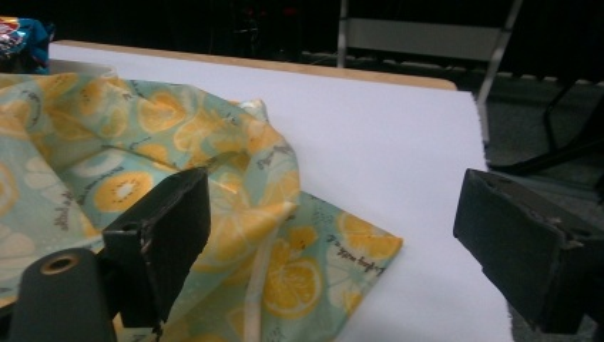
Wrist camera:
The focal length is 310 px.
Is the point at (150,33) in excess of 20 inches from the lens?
Yes

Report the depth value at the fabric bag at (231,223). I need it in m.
I'd estimate 0.150 meters.

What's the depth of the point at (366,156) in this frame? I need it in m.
Somewhere near 0.292 meters.

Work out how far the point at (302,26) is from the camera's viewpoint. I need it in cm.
About 167.5 centimeters from the camera.

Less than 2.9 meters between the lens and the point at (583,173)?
Yes

